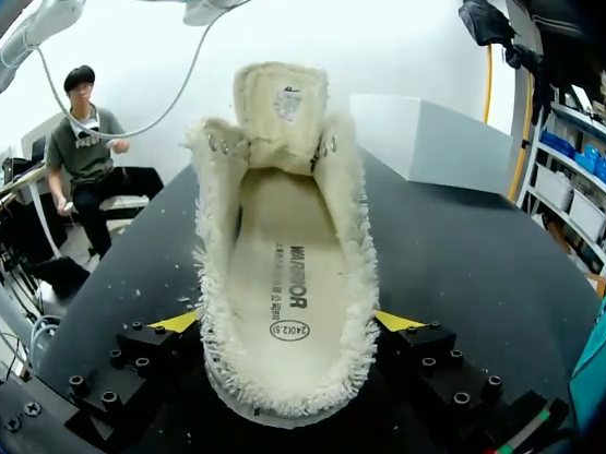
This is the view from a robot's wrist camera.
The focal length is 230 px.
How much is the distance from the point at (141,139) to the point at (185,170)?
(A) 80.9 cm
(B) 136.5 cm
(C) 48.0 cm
(B) 136.5 cm
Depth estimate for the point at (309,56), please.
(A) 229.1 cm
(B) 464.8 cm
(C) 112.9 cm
(C) 112.9 cm
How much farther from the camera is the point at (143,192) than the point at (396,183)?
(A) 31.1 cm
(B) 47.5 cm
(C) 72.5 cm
(C) 72.5 cm
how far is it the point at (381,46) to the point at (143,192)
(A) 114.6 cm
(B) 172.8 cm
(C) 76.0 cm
(B) 172.8 cm
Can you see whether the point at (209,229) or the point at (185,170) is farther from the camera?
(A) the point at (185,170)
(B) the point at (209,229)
(A) the point at (185,170)
